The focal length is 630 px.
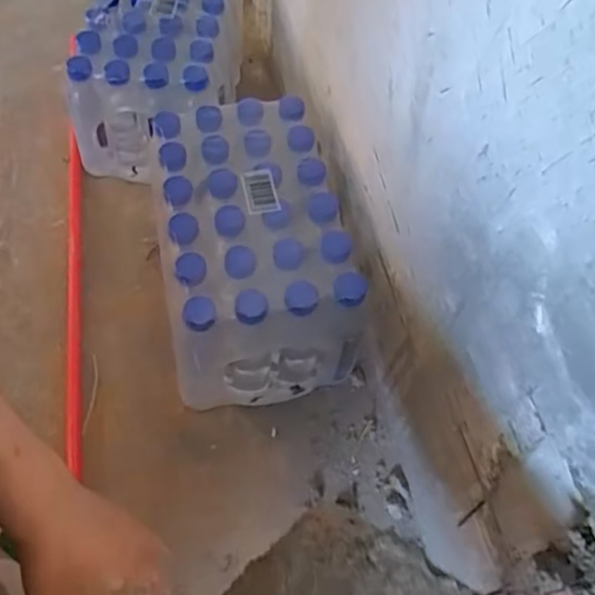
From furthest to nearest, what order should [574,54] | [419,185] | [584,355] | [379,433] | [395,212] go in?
1. [379,433]
2. [395,212]
3. [419,185]
4. [584,355]
5. [574,54]

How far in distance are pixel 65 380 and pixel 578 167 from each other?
0.618m

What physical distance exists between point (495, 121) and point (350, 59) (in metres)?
0.291

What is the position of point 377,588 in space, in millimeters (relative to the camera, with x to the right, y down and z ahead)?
(44, 162, 367)

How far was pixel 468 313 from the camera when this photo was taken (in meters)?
0.483

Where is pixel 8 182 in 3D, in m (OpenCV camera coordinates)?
(-0.423, -0.167, 0.881)

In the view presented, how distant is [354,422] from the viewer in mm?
742

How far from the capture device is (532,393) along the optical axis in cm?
41.8

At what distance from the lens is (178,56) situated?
76.5cm

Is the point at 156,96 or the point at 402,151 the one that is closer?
the point at 402,151

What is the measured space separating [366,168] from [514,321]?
279mm

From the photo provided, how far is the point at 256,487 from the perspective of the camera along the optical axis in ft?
2.331

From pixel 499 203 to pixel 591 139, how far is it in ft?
0.325

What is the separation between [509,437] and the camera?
0.461 metres

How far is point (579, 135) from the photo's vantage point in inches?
12.58

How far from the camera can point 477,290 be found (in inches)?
18.29

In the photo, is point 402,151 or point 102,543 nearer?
point 102,543

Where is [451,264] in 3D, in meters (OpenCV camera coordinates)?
(0.118, -0.026, 0.491)

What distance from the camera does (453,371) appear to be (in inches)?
21.48

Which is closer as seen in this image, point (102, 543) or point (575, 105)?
point (575, 105)

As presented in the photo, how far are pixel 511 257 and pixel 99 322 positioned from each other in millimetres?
537

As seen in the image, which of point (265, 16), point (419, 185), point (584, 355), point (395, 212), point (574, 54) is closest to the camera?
point (574, 54)

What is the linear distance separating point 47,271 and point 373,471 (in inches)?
18.57
